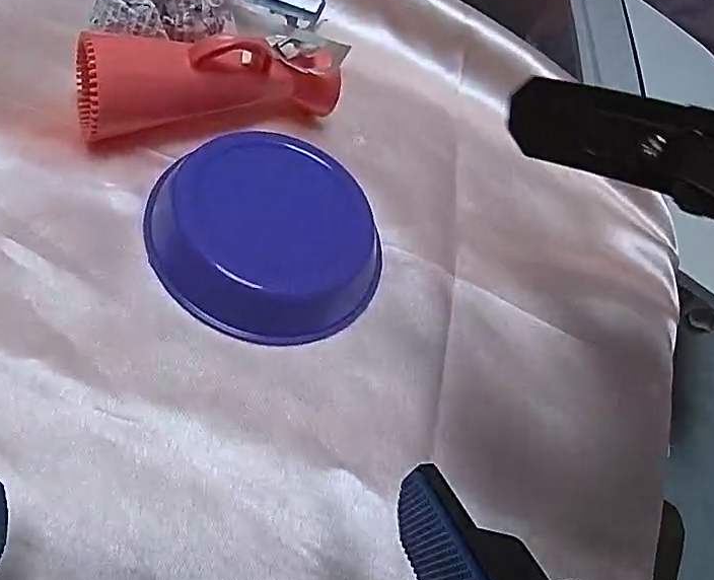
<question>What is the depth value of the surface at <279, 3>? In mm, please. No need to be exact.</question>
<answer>194</answer>
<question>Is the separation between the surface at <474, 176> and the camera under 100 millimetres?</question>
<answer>no</answer>
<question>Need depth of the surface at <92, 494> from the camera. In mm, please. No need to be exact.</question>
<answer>138</answer>
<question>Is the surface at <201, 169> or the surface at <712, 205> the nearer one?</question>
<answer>surface at <712, 205></answer>
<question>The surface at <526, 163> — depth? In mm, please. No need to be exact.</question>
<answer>263</answer>
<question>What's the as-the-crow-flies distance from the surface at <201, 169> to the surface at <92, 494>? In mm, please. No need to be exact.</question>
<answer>100</answer>
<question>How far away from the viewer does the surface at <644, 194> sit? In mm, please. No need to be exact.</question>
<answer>279</answer>
